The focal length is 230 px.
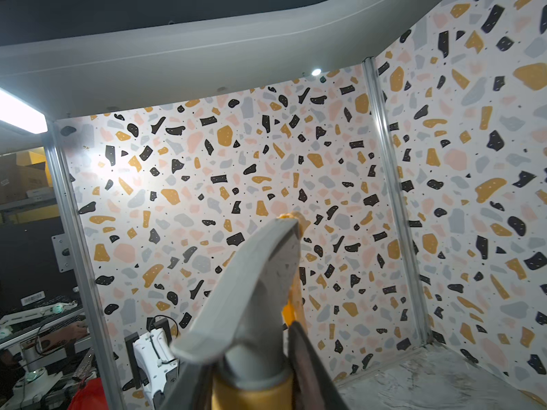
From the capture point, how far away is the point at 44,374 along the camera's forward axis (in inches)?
37.45

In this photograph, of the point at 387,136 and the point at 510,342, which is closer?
the point at 510,342

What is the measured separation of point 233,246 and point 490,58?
0.768 meters

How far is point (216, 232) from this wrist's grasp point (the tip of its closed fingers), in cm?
66.1

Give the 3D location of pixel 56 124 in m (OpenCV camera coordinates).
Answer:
(-0.617, -0.213, 0.596)

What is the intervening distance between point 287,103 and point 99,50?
0.541 metres

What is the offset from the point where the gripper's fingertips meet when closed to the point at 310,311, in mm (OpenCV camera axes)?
(129, 288, 705)

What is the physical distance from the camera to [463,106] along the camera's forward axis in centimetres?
61.8

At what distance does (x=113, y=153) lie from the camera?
0.648m

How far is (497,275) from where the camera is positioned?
0.636 meters

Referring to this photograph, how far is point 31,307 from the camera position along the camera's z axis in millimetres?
618

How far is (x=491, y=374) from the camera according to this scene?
0.685 m

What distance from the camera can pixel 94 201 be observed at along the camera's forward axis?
627 millimetres

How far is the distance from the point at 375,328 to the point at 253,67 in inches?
35.55

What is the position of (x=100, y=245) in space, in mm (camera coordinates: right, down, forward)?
(-507, 109, 629)

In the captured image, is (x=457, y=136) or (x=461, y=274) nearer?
(x=457, y=136)

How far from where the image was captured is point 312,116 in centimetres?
81.5

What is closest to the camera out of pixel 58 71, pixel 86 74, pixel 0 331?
pixel 58 71

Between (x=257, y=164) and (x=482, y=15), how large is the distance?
61.9 centimetres

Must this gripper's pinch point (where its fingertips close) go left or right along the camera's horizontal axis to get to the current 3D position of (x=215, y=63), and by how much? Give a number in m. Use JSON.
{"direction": "left", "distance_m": 0.143}

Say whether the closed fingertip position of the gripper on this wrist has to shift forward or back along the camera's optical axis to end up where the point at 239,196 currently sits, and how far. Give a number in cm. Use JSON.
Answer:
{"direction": "forward", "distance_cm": 65.8}

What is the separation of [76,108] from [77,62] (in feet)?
0.645

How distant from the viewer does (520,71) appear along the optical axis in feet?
1.679

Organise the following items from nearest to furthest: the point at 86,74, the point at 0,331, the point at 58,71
the point at 58,71, the point at 86,74, the point at 0,331

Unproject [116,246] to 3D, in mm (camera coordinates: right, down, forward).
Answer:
(-468, 114, 643)

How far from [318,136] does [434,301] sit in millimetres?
651
